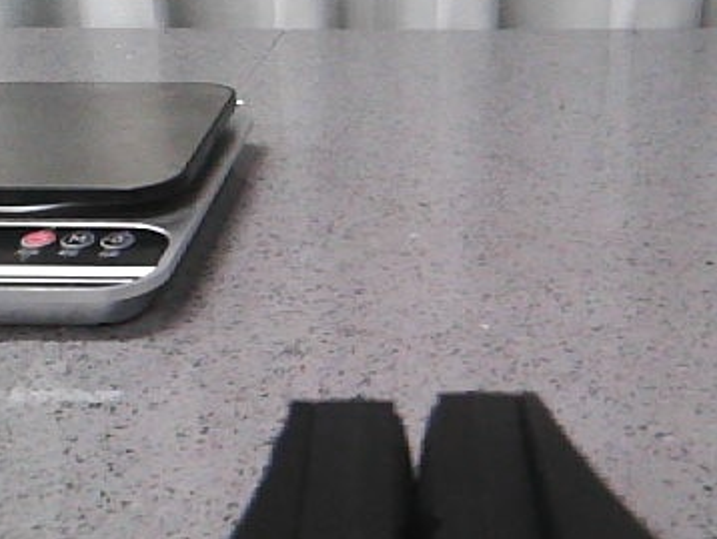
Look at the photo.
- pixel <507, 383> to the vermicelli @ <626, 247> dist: No vermicelli visible.
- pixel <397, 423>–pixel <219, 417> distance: 8.1 inches.
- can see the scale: YES.
